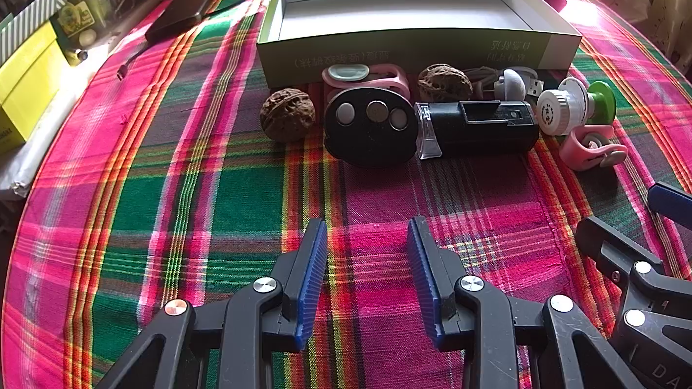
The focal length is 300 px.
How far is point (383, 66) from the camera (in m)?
0.169
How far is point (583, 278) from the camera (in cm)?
10.5
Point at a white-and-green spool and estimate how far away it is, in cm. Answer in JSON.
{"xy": [574, 107], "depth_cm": 14.0}
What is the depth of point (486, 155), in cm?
14.9
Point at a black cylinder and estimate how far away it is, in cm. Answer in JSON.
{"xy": [479, 126], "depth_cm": 13.8}
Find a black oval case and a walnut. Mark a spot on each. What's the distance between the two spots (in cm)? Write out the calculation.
Black oval case: pixel (369, 126), depth ≈ 14.1 cm
Walnut: pixel (288, 114), depth ≈ 14.7 cm
Offset across the image ≈ 4.1 cm
Depth offset = 14.7 - 14.1 = 0.6 cm
Distance = √(offset across the image² + depth offset²) = √(4.1² + 0.6²) = 4.1 cm
